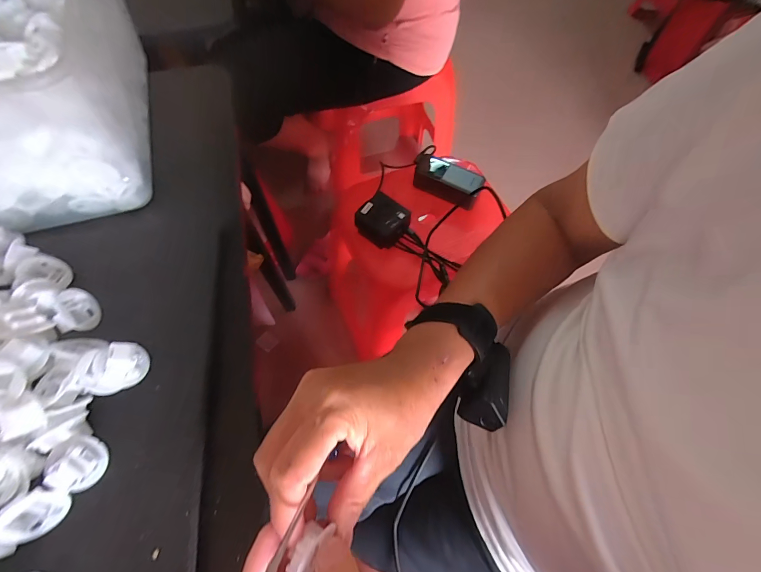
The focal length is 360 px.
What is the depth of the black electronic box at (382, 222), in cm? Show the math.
Edges: (362, 204), (403, 235)
True size ≈ 9.3 cm
Apparent size = sqrt((403 - 362)^2 + (235 - 204)^2) = 51 px
Depth = focal length * true size / apparent size = 360 * 9.3 / 51 = 65.6 cm
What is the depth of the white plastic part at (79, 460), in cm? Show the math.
Edges: (45, 464), (108, 464)
True size ≈ 4.2 cm
Apparent size = 108 - 45 = 63 px
Depth = focal length * true size / apparent size = 360 * 4.2 / 63 = 24.0 cm
